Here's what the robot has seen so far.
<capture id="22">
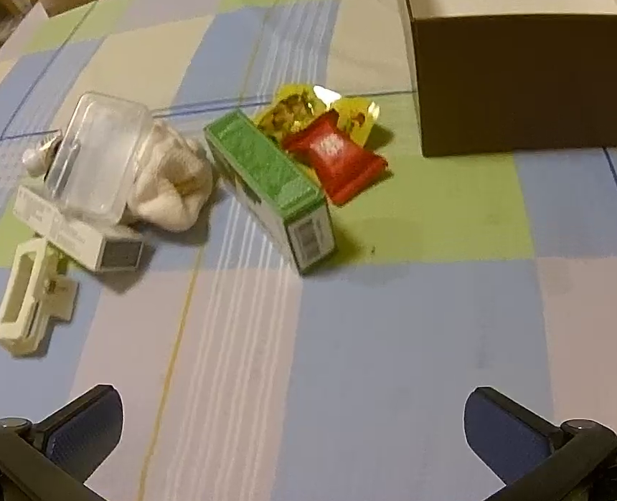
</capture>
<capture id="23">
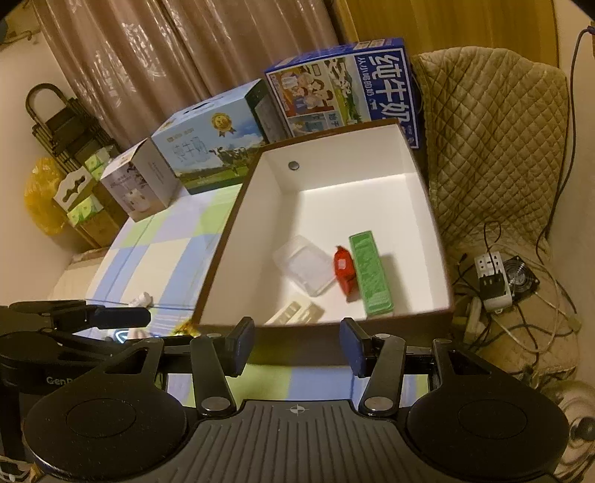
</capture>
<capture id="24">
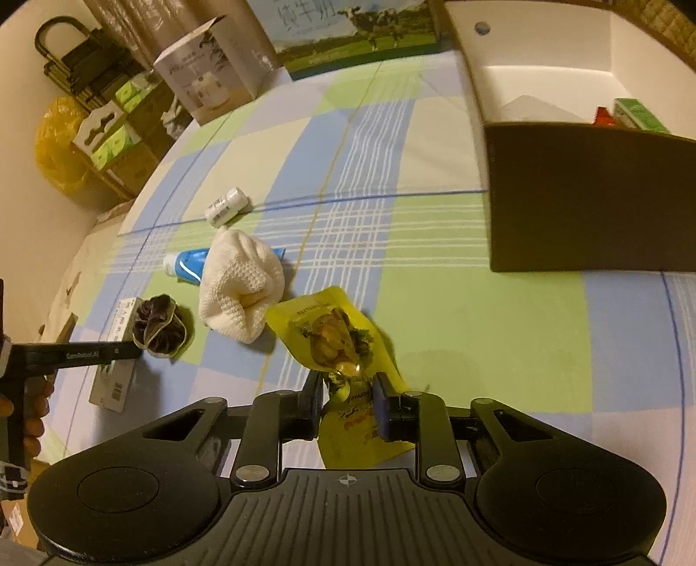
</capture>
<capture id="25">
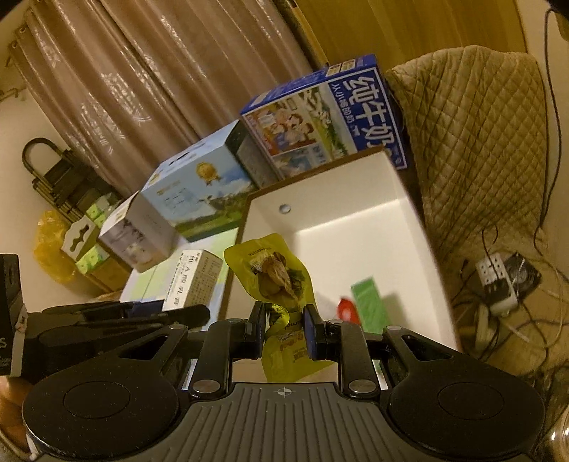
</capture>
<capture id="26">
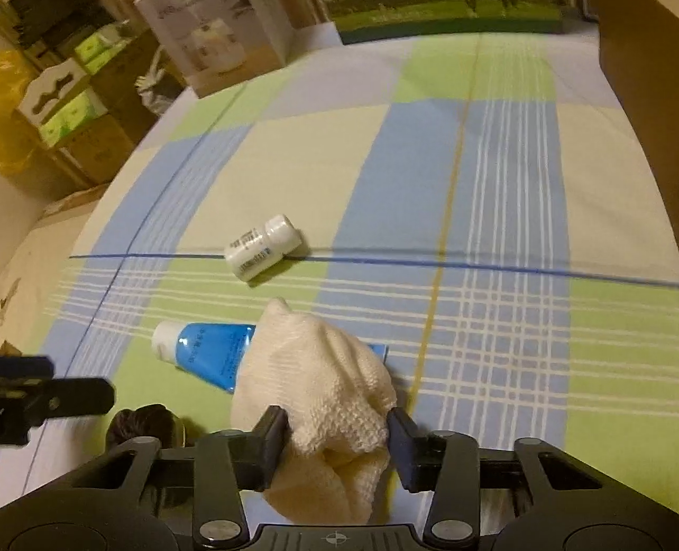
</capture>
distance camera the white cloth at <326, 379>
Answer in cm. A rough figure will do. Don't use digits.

Thirteen centimetres

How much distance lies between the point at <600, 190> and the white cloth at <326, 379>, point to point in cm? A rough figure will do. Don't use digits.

Twenty-one centimetres

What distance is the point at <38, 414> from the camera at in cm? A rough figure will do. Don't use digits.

Thirteen centimetres

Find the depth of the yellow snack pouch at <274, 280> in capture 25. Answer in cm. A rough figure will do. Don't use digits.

Fourteen centimetres

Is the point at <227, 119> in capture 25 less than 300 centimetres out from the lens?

Yes

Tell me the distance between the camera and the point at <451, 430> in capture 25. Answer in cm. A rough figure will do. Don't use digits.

Four centimetres

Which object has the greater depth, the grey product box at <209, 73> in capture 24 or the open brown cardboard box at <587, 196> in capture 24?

The grey product box

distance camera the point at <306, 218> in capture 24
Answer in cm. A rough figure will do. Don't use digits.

Thirty centimetres

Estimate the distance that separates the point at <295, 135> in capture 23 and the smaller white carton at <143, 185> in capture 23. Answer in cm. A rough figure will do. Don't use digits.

Forty-two centimetres

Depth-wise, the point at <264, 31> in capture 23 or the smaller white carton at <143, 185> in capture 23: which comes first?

The smaller white carton at <143, 185> in capture 23

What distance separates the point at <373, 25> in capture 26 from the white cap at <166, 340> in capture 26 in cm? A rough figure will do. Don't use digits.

Forty-two centimetres

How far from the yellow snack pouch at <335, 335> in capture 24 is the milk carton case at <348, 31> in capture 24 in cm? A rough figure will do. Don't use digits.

Fifty-one centimetres

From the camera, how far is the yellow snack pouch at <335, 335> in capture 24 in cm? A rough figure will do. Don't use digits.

Fourteen centimetres

